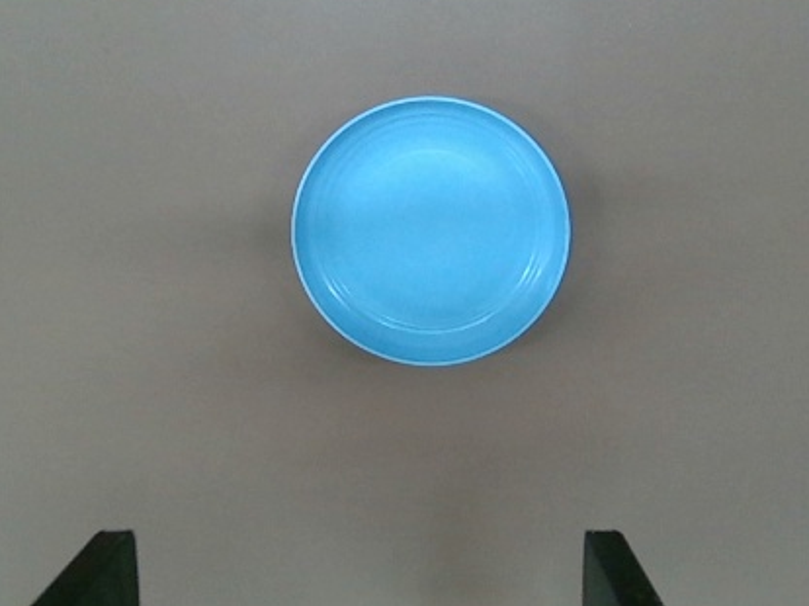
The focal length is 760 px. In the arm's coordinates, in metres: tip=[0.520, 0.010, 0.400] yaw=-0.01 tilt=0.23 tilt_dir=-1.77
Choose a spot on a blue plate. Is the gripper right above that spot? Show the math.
Blue plate: at (432, 212)
Going straight down, the gripper lands at: (419, 174)
Gap right in the picture ≈ 0.009 m
Gap up in the picture ≈ -0.027 m
Picture right, in the arm's axes = (cos(yaw), sin(yaw)) = (cos(-0.01), sin(-0.01)) = (1.000, -0.010)
Picture up, in the arm's axes = (-sin(yaw), cos(yaw)) = (0.010, 1.000)
Move = gap right * picture right + gap up * picture up = 0.009 * (1.000, -0.010) + (-0.027) * (0.010, 1.000) = (0.009, -0.027) m
Target = tip + move = (0.520, 0.010) + (0.009, -0.027) = (0.529, -0.017) m
Distance to move = sqrt(0.009^2 + (-0.027)^2) = 0.028 m
Lined up (within 0.02 m)? 0.028 >= 0.02, so no
